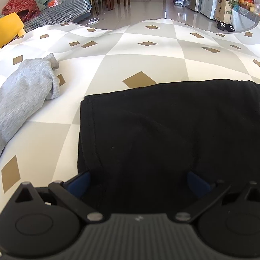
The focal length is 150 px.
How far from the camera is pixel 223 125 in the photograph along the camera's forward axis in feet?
0.57

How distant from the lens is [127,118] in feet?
0.62

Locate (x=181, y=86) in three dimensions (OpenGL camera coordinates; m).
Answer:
(0.078, 0.068, -0.214)

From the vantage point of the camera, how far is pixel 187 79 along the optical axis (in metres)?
0.24

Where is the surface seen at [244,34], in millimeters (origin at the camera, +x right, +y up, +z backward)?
(591, 526, -483)

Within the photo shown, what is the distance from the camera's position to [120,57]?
295 millimetres

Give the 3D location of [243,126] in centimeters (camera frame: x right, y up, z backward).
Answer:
(15.6, 0.7, -16.3)

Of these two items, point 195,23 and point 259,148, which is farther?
point 195,23

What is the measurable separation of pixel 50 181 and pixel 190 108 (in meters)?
0.21

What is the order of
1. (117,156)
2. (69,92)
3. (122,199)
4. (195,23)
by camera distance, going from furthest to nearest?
(195,23) > (69,92) > (117,156) > (122,199)

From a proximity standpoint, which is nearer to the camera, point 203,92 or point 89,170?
point 89,170

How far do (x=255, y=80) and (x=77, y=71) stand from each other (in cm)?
40.5

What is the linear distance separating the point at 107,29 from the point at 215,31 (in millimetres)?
1505

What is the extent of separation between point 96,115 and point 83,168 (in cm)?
7.3

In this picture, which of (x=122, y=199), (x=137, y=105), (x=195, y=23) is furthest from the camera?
(x=195, y=23)

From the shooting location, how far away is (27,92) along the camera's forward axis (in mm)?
206

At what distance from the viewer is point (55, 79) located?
0.716 ft

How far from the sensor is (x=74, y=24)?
647 mm

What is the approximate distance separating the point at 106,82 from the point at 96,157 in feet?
0.48

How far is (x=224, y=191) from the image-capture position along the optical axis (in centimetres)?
7.1

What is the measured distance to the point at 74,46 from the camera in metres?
0.54

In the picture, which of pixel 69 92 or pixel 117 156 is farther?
pixel 69 92

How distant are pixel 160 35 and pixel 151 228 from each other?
1.690ft
